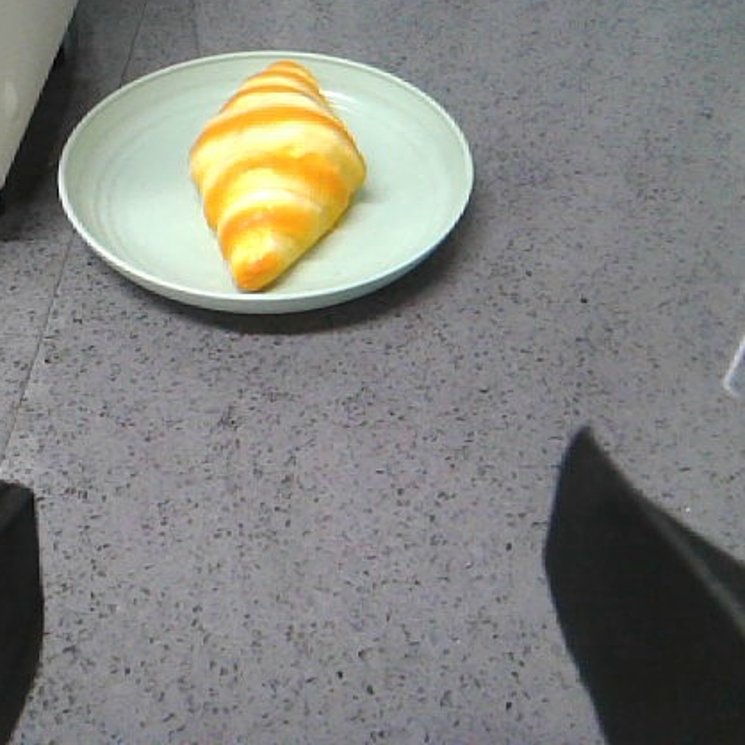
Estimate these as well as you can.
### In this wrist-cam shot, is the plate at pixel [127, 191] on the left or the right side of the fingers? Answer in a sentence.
The answer is left.

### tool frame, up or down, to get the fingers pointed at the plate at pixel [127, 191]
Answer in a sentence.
It's down.

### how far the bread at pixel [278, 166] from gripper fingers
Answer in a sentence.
It's 28.7 centimetres.

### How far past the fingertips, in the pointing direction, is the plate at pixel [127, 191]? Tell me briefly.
Something like 33.1 centimetres.

